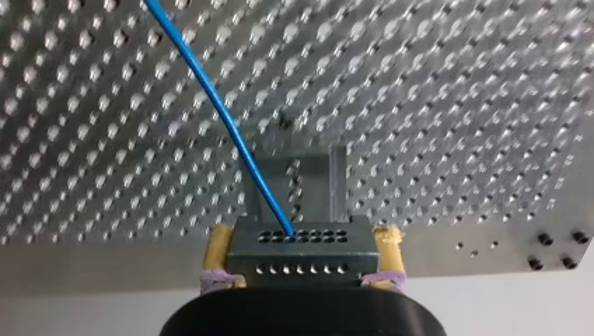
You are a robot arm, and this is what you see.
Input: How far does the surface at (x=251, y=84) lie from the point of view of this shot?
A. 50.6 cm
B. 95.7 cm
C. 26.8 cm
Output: C. 26.8 cm
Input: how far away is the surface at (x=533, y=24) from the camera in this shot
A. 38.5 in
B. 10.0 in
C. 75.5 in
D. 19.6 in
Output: B. 10.0 in
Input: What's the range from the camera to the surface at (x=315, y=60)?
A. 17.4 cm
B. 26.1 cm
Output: B. 26.1 cm
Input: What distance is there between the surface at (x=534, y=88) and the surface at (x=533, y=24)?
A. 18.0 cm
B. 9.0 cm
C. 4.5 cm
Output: C. 4.5 cm
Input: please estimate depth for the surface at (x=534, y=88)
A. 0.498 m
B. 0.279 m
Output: B. 0.279 m
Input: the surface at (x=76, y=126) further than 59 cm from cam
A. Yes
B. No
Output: B. No
